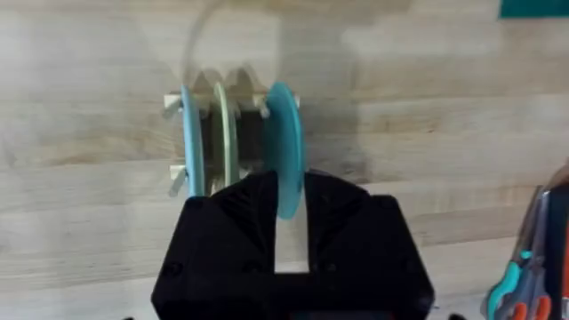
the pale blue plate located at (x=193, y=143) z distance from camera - 0.226m.
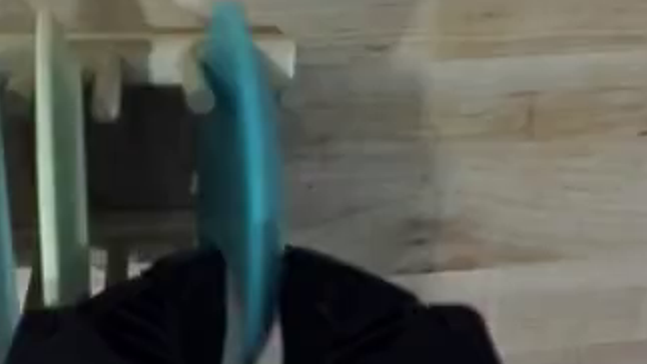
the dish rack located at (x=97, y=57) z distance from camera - 0.231m.
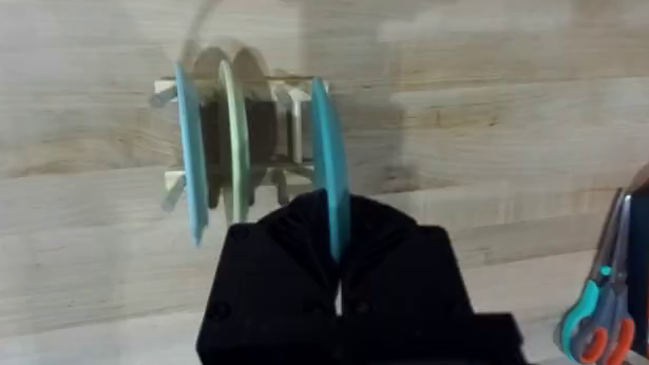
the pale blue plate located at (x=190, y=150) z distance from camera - 0.205m.
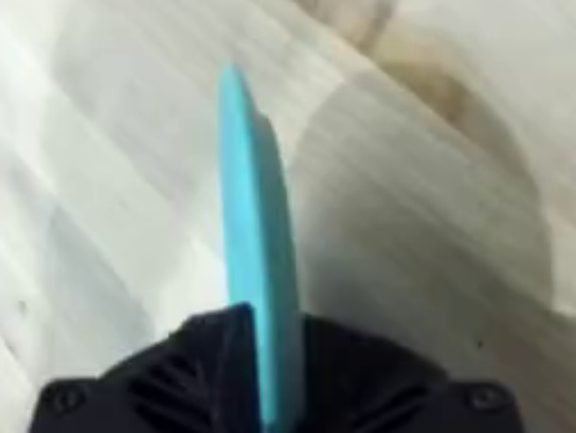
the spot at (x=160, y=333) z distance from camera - 0.324m.
